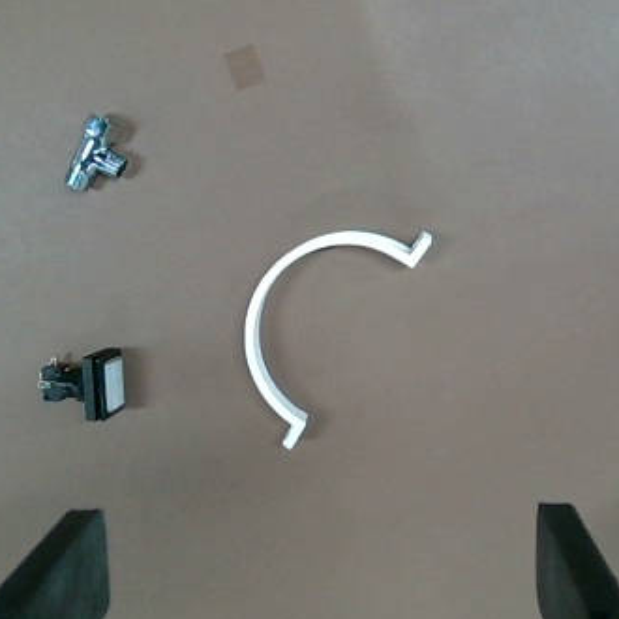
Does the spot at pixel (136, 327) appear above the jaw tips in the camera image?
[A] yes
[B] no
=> A
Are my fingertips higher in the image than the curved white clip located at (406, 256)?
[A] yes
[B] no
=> B
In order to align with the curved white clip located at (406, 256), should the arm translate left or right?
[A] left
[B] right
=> B
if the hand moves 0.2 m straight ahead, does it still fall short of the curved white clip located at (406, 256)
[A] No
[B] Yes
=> B
